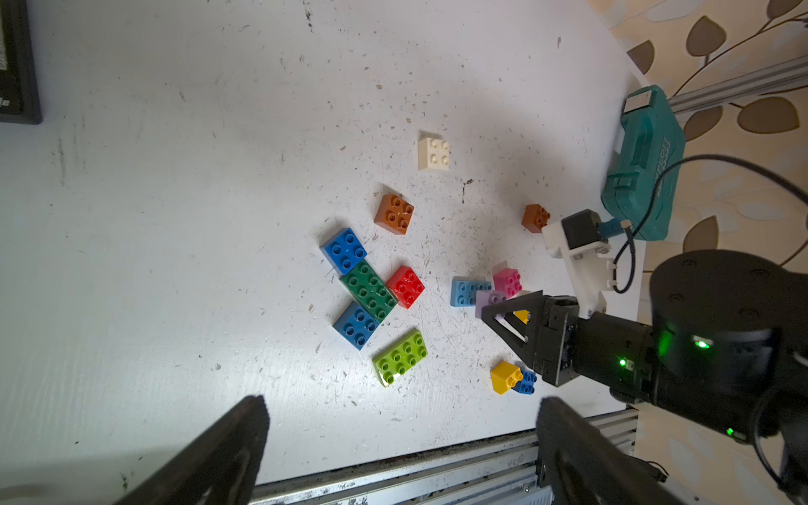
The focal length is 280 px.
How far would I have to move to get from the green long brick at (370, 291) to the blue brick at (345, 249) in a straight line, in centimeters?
5.1 cm.
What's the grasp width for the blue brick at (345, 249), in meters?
0.033 m.
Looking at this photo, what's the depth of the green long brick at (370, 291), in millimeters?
293 mm.
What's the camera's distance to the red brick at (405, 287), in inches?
12.1 in.
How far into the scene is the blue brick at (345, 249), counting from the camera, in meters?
0.269 m.
